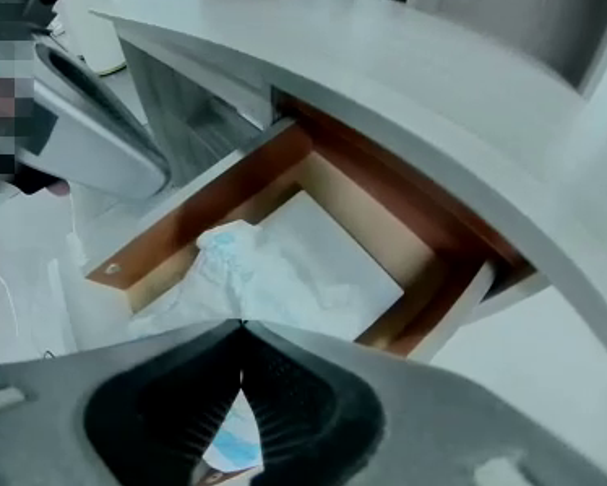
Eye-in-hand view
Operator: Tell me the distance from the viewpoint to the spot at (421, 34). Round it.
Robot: around 6 inches
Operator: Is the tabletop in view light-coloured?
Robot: Yes, it is.
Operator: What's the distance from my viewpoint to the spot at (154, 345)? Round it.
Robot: around 3 inches
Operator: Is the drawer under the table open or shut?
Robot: The drawer is open.
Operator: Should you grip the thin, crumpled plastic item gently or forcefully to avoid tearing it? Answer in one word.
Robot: Gently
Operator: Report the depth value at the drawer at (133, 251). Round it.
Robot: around 7 inches
